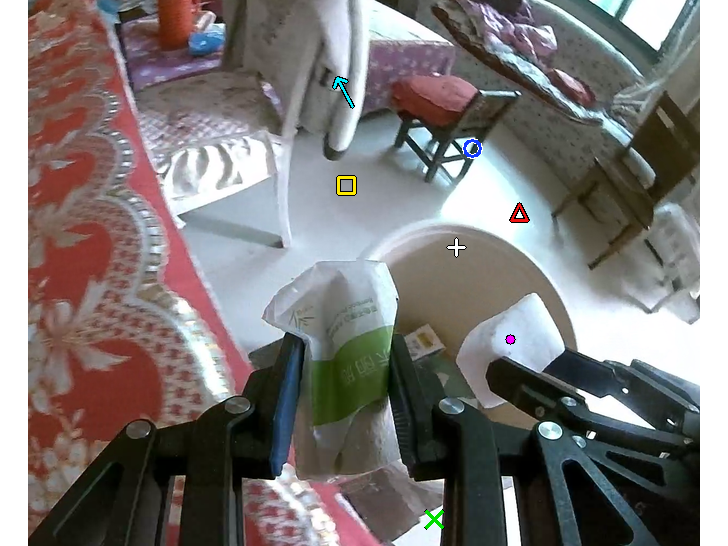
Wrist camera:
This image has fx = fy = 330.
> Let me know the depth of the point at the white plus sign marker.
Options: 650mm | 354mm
354mm
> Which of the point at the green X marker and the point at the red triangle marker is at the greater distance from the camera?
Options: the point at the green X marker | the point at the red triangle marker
the point at the red triangle marker
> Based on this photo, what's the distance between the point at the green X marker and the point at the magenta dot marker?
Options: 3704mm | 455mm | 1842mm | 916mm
916mm
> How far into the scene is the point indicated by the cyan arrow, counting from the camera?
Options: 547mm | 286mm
547mm
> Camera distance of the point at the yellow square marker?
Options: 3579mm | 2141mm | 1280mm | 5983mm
1280mm
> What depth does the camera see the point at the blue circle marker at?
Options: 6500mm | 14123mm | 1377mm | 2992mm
1377mm
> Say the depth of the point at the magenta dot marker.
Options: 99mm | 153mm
153mm
